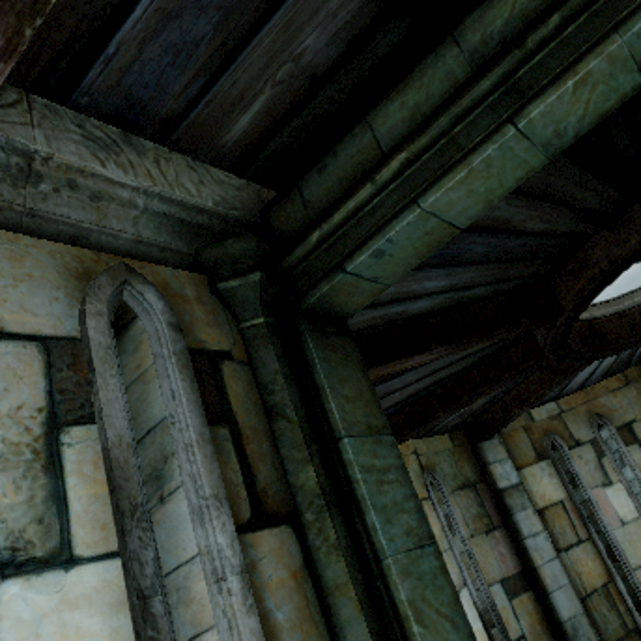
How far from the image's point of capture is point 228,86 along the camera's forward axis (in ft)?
8.85

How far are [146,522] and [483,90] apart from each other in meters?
1.93

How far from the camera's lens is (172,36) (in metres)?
2.42

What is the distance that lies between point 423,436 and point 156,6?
7.01 metres

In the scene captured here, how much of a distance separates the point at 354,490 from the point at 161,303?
1114 mm

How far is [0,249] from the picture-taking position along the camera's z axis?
2216mm

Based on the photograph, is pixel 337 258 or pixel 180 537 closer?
pixel 180 537

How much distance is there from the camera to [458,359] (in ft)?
20.0

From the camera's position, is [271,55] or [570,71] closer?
[570,71]

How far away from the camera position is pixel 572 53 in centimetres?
211

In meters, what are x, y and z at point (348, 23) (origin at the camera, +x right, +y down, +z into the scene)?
(0.14, -1.30, 2.58)

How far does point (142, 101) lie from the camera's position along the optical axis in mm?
2650

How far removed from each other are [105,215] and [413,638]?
207 cm

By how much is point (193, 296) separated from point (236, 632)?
1.36m

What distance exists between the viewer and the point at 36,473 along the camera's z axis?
1.87 meters

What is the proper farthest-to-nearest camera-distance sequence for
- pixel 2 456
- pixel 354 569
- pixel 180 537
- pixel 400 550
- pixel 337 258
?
pixel 337 258 → pixel 400 550 → pixel 354 569 → pixel 180 537 → pixel 2 456

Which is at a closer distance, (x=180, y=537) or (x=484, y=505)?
(x=180, y=537)

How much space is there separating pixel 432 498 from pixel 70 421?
6.56m

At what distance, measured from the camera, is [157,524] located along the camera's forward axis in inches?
87.7

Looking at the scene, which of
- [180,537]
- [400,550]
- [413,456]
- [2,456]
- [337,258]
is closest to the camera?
[2,456]

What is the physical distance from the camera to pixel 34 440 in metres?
1.92

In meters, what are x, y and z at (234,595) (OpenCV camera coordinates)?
(-0.25, 0.87, 2.00)

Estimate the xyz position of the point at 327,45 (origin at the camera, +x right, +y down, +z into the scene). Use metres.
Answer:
(0.05, -1.23, 2.65)
